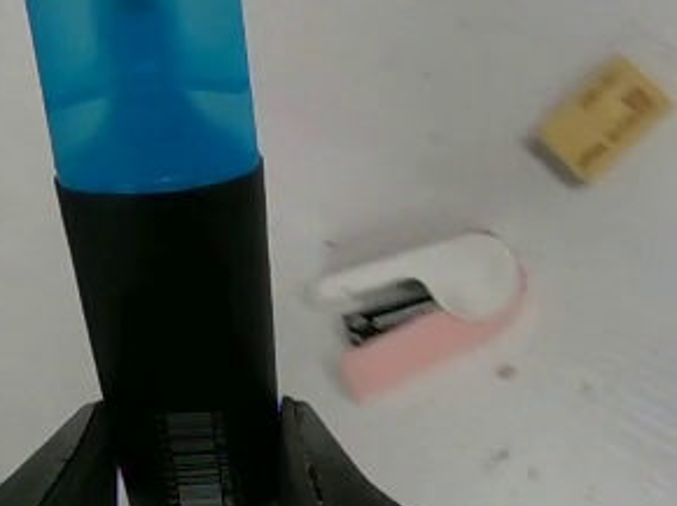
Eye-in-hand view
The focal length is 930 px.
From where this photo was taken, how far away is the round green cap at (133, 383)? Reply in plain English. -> I can't find the round green cap in this picture.
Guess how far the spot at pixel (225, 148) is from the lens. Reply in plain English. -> The range from the camera to the spot at pixel (225, 148) is 119mm.
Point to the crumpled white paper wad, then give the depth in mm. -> This photo doesn't show any crumpled white paper wad.
